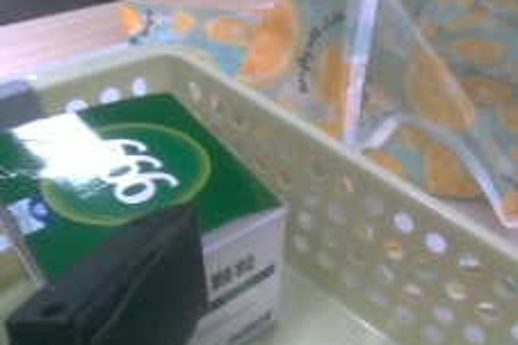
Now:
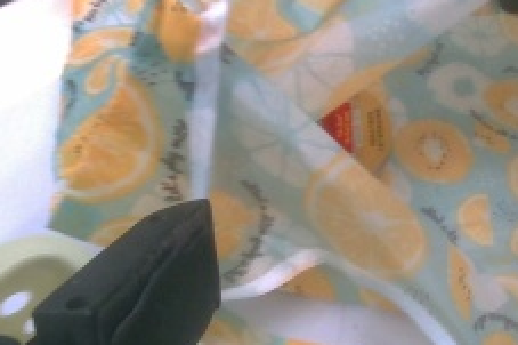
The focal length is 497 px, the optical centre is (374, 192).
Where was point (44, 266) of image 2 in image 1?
[163, 63]
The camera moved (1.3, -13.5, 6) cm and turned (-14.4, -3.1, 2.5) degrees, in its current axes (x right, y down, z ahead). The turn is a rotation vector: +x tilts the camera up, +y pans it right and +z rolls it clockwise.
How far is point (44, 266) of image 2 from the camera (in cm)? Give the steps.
In image 1: (163, 63)
Lens distortion: small
With the camera's turn undone = (163, 63) rotated by (14.4, 3.1, -2.5) degrees = (166, -68)
Shift in y = -68 − 266 = -334 px
Pixels from centre = -68 − 192 = -260 px
Depth = (focal length × move down − pixels from centre × move ahead) ÷ shift = (497 × (-13.5) − (-260) × 6) ÷ (-334) = (-6709.5 − (-1560)) ÷ (-334) = -5149.5 ÷ (-334) = 15.4 cm
